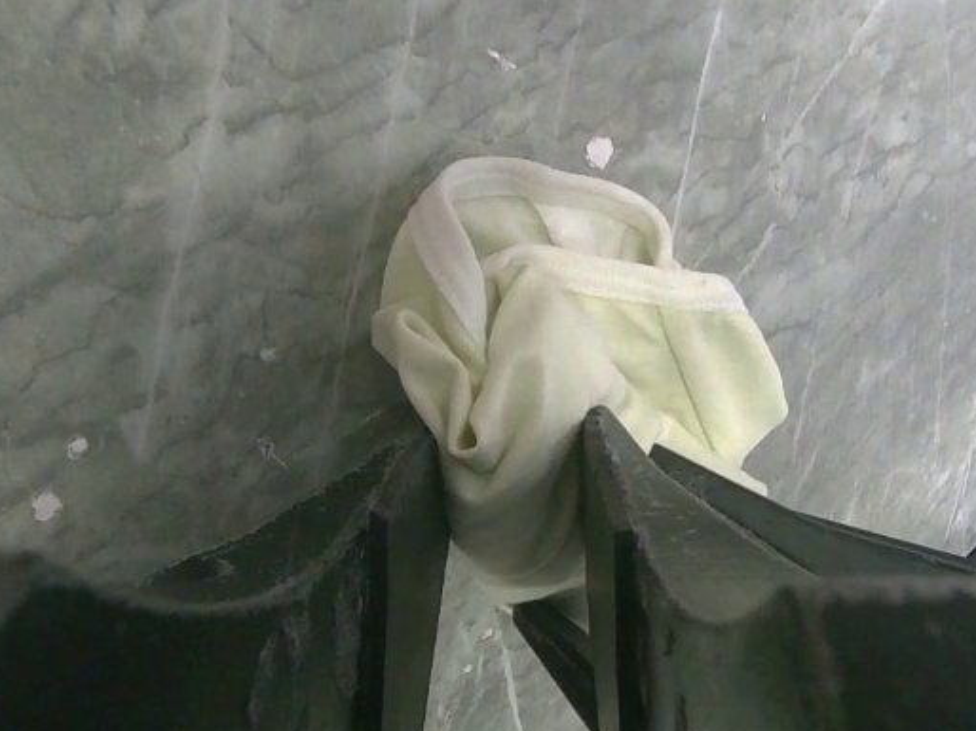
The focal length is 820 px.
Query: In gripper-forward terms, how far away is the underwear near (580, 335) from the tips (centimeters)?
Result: Roughly 0.7 cm
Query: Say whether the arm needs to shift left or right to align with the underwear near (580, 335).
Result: Right
